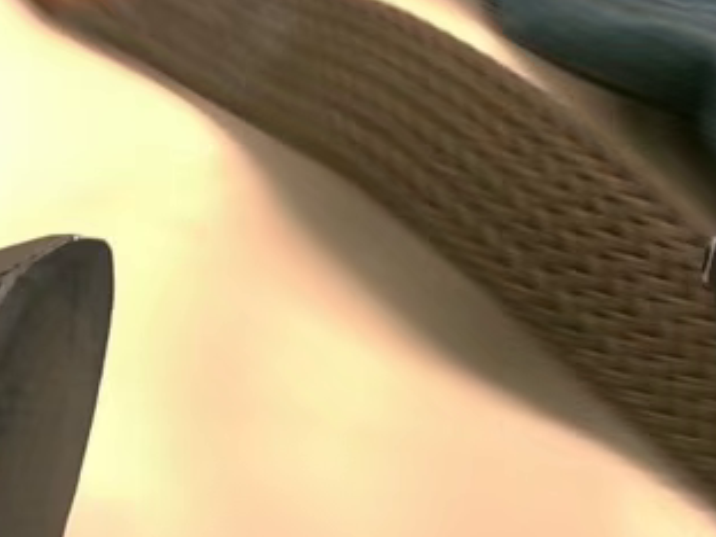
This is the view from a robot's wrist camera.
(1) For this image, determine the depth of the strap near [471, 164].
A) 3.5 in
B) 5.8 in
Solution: B)
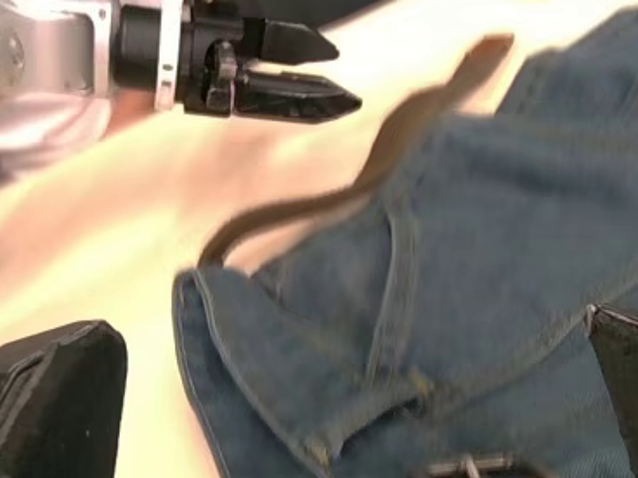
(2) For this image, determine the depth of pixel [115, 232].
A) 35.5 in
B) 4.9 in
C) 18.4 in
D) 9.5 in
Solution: C)
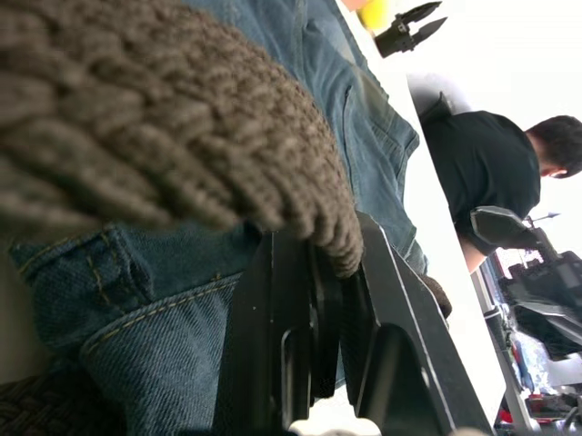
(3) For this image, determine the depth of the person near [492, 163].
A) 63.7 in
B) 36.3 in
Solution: B)
